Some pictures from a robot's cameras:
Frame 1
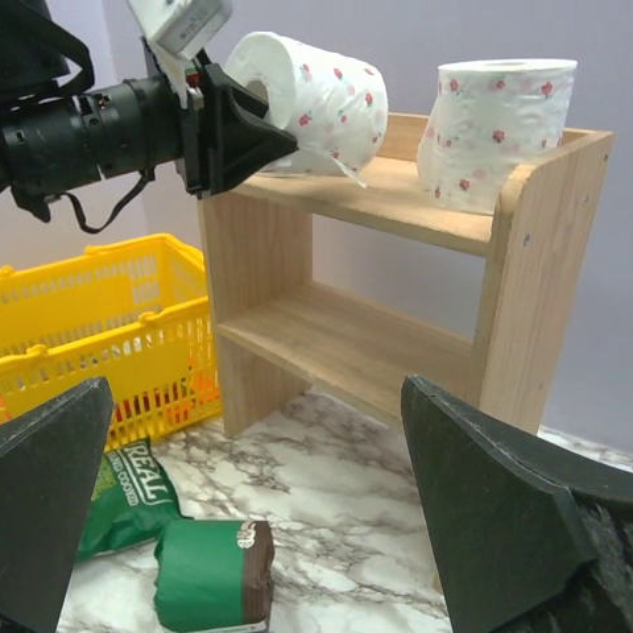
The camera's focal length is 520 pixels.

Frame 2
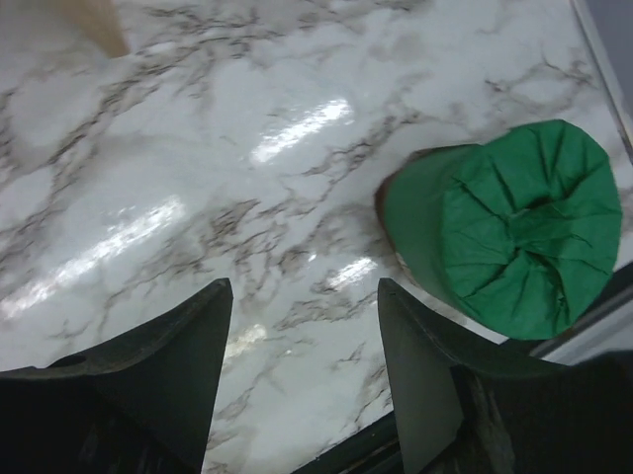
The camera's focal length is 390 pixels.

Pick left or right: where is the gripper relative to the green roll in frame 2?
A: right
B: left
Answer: B
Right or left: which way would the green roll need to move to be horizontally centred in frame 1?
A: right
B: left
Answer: A
